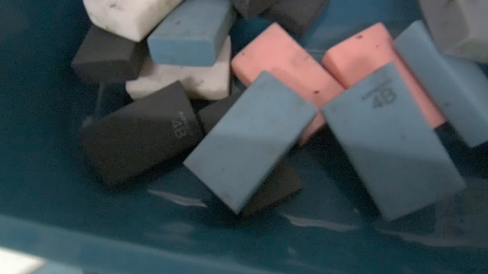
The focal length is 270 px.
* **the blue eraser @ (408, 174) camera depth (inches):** 3
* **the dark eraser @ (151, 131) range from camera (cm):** 10
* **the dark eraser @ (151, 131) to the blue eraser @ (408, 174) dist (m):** 0.09
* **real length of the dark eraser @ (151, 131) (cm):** 4
